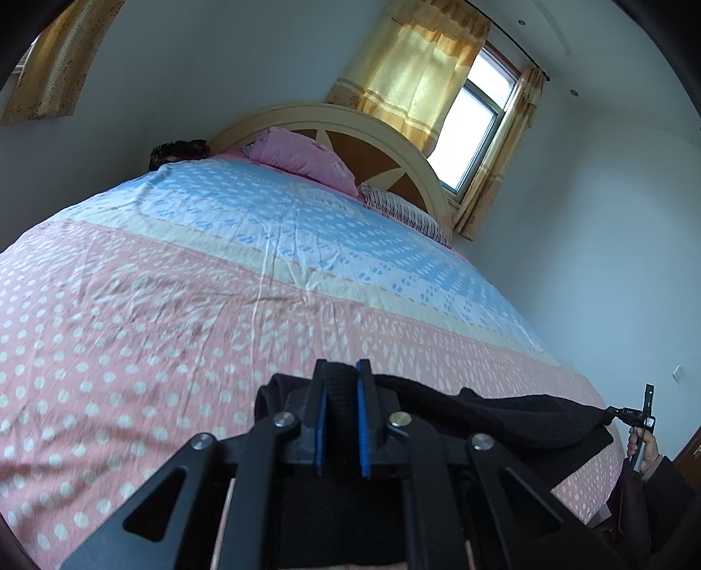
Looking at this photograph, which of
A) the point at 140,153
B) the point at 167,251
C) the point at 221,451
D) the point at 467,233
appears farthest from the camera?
the point at 467,233

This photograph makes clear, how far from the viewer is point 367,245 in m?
0.734

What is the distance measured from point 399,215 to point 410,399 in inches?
61.38

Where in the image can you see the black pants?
(517, 417)

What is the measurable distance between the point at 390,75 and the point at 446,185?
3.289 ft

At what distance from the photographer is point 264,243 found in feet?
1.402

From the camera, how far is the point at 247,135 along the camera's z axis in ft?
4.730

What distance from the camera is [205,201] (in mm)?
459

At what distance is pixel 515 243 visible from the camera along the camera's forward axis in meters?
2.100

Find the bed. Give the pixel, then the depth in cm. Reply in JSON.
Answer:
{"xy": [175, 307], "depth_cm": 21.0}

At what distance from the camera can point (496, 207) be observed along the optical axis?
2060mm

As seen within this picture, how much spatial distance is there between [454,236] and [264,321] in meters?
2.157

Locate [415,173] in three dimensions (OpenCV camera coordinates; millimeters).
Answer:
(468, -807, 1793)

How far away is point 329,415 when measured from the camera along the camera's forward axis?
96 mm

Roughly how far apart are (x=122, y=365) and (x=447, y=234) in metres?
2.192

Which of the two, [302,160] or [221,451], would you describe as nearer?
[221,451]

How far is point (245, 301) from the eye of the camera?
10.80 inches

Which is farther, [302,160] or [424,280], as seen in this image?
[302,160]

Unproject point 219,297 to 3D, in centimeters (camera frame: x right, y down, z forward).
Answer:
(-13.7, 1.1, 25.7)
